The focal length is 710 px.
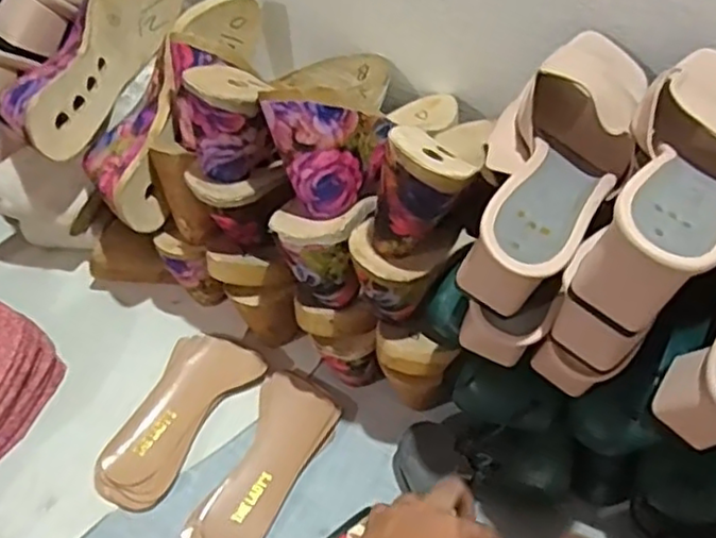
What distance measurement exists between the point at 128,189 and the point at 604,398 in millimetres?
406

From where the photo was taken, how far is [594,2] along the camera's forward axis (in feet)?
1.690

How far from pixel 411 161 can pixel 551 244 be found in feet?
0.311

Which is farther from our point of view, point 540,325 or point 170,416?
point 170,416

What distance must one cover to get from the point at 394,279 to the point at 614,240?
0.535 feet

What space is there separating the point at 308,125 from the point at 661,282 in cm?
24.1

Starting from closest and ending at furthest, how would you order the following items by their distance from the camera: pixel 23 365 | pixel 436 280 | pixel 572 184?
pixel 572 184
pixel 436 280
pixel 23 365

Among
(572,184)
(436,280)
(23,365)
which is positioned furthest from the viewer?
(23,365)

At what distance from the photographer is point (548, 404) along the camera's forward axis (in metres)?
0.524

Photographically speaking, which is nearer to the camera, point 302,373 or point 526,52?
point 526,52

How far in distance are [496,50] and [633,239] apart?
0.975ft

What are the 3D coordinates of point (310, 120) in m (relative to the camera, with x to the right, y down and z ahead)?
(-0.031, -0.097, 0.466)

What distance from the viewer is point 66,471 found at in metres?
0.583

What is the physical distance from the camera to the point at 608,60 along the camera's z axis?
50.8 centimetres

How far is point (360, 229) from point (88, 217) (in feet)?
1.000

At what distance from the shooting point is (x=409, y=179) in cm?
42.4

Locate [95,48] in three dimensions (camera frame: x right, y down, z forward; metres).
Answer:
(-0.237, -0.199, 0.641)

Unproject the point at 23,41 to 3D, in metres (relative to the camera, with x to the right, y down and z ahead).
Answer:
(-0.302, -0.205, 0.643)

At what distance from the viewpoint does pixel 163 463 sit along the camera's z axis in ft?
1.942

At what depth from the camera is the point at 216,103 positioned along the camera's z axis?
1.586 feet

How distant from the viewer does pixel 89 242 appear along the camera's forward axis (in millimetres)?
677

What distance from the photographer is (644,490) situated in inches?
19.90

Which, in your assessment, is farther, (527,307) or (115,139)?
(115,139)
